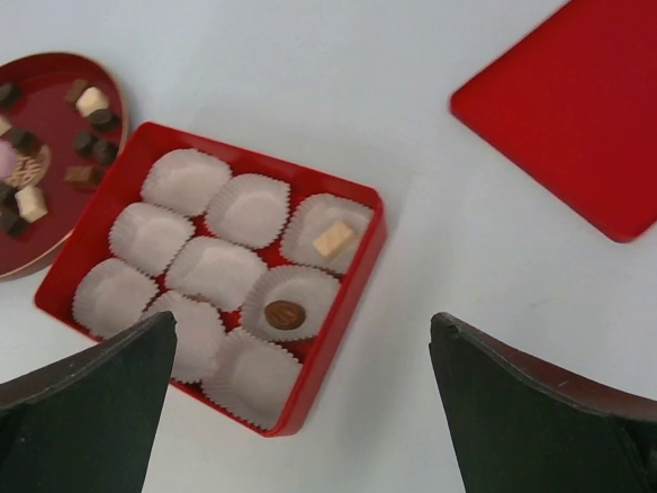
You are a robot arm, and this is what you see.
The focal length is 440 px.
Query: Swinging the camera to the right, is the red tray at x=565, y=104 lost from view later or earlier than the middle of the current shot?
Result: later
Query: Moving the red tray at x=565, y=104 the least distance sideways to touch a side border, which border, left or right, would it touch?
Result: right
